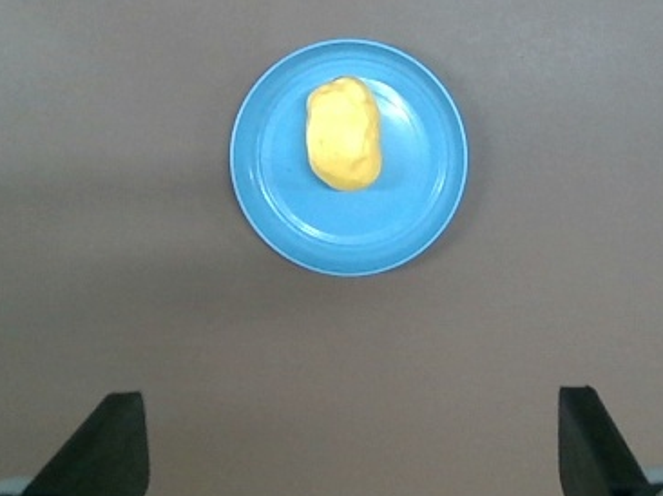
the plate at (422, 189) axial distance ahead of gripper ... 429 millimetres.
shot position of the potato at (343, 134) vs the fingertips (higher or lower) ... Higher.
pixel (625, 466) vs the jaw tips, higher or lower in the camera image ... Lower.
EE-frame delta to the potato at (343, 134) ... Left 30 millimetres / up 23 millimetres / forward 397 millimetres.
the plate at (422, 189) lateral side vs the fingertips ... Right.
